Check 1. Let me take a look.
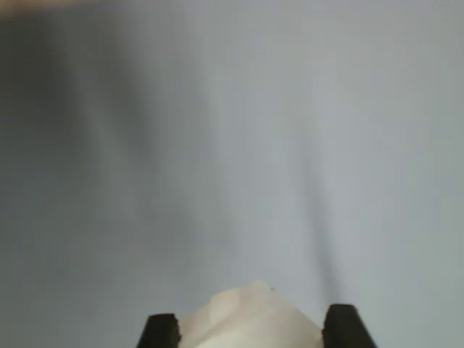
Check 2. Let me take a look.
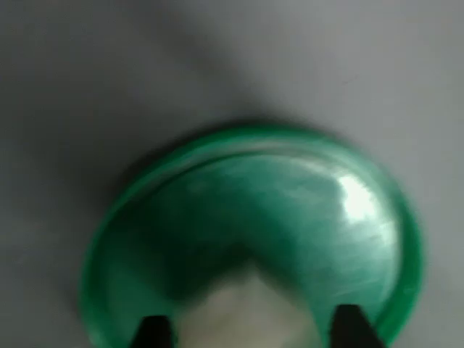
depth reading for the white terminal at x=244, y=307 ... 11.0 cm.
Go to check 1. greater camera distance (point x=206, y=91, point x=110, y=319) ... Point x=110, y=319.
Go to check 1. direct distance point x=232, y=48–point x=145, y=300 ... 10.9 cm.
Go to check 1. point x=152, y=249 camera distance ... 17.9 cm.
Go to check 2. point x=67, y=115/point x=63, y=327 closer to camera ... Point x=67, y=115.
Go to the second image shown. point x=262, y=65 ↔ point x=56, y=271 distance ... 7.3 cm.
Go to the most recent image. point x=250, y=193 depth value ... 10.6 cm.
